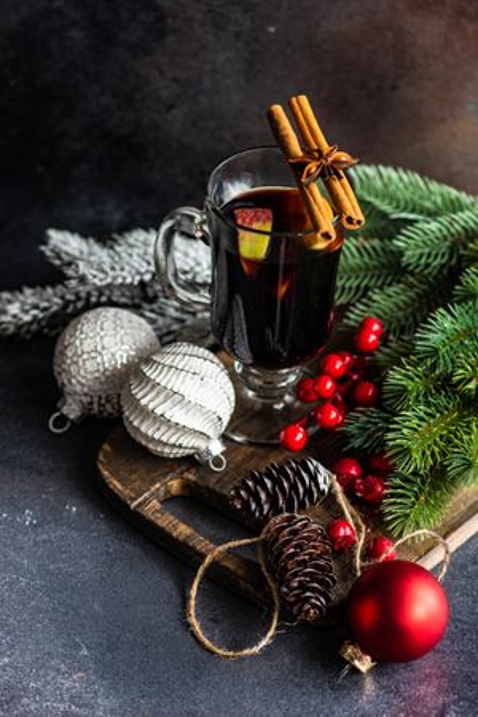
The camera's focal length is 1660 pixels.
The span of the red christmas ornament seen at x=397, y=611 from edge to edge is 47 millimetres.
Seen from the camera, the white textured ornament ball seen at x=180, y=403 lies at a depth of 854 millimetres.
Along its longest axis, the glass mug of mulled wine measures 151 millimetres.
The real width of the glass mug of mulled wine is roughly 89 millimetres.
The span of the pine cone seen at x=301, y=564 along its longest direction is 53 millimetres.
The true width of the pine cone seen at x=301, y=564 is 29 millimetres.
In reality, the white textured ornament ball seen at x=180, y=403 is 59 millimetres wide.
